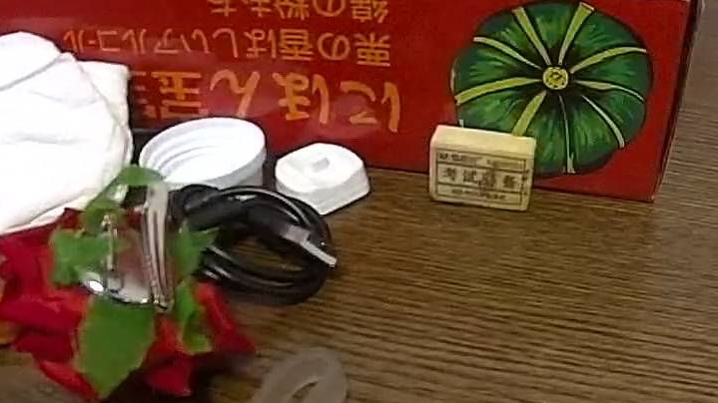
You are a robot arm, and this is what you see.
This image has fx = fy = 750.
What is the direct line distance between the red artificial flower located at (44, 309) and the small wooden block located at (482, 170) (centimetres)? Return JSON. -> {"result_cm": 13}
What does the small wooden block measure across (centimetres)? Return JSON. -> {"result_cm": 3}
the depth at the white cloth (centimetres)? Return JSON. -> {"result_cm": 22}
How far off is the red cardboard box located at (356, 57) from the white cloth located at (17, 129) (centimetres)? Return JSON. -> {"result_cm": 12}
